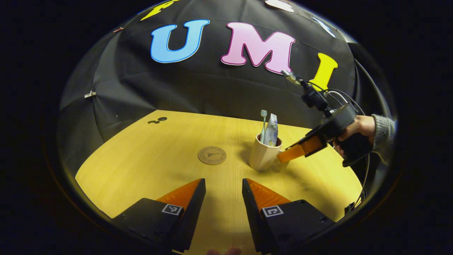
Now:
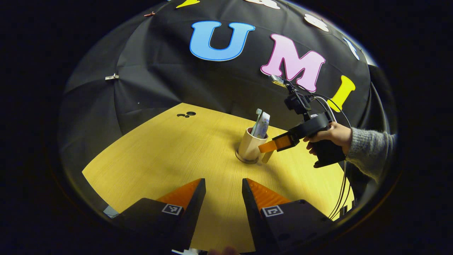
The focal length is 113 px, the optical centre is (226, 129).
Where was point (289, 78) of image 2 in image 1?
[256, 64]
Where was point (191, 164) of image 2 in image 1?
[151, 168]
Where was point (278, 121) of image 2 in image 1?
[256, 113]
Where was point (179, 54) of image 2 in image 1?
[144, 63]
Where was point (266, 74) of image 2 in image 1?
[229, 64]
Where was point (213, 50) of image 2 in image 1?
[171, 51]
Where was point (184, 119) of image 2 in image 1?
[155, 125]
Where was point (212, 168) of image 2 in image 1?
[170, 171]
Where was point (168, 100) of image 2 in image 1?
[143, 109]
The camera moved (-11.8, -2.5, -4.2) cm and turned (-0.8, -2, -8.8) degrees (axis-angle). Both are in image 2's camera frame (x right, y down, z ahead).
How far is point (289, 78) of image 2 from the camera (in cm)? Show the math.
In image 1: (256, 64)
Lens distortion: too large to triangulate
Depth ≈ 46.5 cm
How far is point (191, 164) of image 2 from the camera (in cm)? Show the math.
In image 1: (151, 168)
Lens distortion: too large to triangulate
Depth ≈ 29.5 cm
